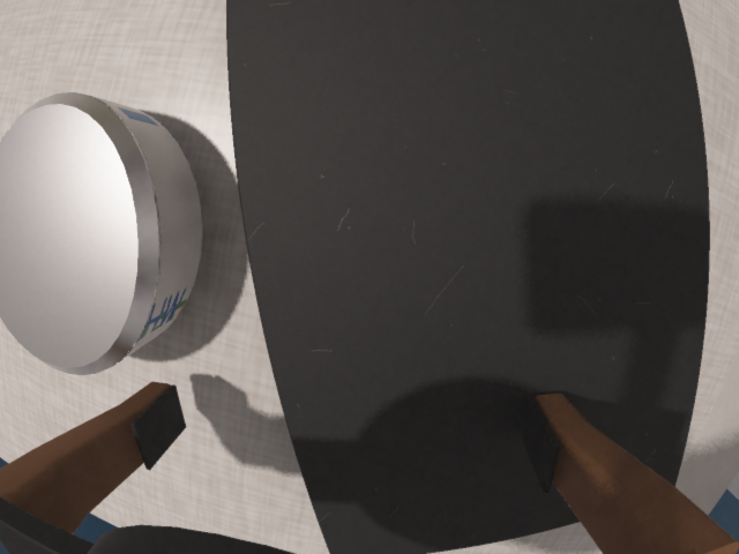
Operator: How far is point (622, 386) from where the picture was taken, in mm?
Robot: 107 millimeters
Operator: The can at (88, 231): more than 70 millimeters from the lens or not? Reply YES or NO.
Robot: YES
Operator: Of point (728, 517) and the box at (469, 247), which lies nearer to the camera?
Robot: The box at (469, 247)
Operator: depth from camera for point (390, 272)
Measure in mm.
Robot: 103 millimeters
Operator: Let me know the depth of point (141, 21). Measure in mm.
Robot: 111 millimeters
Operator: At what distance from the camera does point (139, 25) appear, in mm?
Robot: 111 millimeters
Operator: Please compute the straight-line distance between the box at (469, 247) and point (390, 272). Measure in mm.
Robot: 21 millimeters
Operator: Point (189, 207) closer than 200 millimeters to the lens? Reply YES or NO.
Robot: YES
